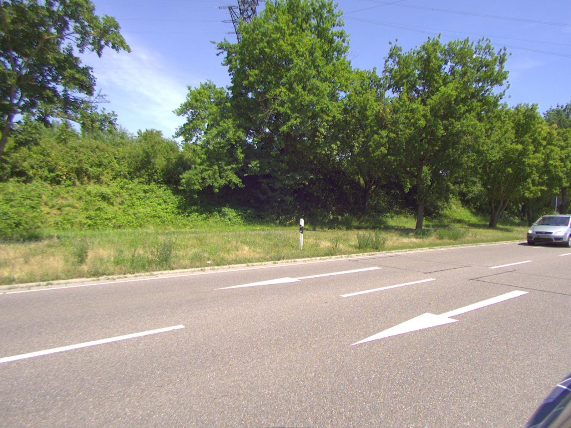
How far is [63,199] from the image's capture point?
1778cm

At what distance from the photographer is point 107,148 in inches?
847

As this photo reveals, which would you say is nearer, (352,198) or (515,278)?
(515,278)

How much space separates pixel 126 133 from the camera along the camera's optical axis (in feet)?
82.4

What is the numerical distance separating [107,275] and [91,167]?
48.1ft

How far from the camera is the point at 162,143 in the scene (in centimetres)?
2391

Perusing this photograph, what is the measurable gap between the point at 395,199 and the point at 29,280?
35.8m

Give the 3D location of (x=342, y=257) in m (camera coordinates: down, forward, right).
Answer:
(1.40, 11.90, 1.92)

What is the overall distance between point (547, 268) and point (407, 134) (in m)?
10.6

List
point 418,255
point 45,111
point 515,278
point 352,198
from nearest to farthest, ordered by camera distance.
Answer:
point 515,278
point 45,111
point 418,255
point 352,198

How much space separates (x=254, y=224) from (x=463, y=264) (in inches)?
499

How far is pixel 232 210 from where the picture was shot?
2124 cm

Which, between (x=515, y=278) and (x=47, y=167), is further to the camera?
(x=47, y=167)

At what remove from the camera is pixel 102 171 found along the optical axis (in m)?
20.4

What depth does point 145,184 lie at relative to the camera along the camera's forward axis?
22082 millimetres

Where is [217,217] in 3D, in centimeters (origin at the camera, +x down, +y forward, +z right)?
(20, 2051, -393)

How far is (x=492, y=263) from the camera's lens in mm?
10663

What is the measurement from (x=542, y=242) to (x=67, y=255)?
70.5 feet

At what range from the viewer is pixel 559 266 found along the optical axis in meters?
10.2

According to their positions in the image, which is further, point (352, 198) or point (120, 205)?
point (352, 198)

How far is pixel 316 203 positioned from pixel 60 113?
74.3 feet

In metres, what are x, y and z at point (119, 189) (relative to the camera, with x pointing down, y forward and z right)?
(-1.37, 20.02, -9.44)

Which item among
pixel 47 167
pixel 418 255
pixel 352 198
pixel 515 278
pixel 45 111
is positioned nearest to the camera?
pixel 515 278
